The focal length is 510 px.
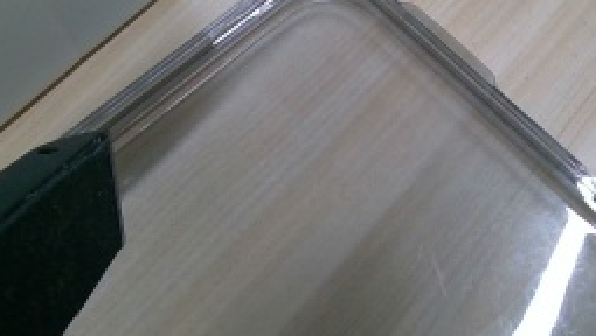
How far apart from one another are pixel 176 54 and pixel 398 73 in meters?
0.074

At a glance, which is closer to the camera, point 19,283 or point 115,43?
point 19,283

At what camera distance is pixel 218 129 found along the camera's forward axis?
0.162m

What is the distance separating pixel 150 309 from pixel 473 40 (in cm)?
13.6

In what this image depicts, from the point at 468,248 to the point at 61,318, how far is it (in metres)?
0.116

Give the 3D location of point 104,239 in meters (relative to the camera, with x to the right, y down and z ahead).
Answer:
(-0.032, 0.012, 0.088)

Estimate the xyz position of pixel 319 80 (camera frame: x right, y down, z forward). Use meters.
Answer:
(0.007, -0.029, 0.168)

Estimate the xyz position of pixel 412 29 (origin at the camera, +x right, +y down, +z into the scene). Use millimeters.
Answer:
(40, -49, 174)

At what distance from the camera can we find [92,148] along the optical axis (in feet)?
0.279

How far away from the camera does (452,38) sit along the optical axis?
0.174 meters

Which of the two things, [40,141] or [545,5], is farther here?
[545,5]

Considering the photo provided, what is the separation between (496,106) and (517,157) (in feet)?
0.062

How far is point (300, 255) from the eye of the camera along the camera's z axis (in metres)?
0.151

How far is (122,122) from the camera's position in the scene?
0.528 ft

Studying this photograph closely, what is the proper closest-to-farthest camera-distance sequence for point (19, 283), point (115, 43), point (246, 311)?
point (19, 283), point (246, 311), point (115, 43)

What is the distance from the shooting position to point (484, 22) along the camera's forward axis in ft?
0.579

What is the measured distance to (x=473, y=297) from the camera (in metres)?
0.149

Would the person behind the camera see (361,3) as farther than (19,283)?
Yes

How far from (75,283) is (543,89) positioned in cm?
15.6

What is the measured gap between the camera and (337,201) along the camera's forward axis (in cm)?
15.6

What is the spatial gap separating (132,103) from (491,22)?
127 millimetres

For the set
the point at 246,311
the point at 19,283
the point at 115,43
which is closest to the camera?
the point at 19,283

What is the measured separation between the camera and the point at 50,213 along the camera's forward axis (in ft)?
0.238
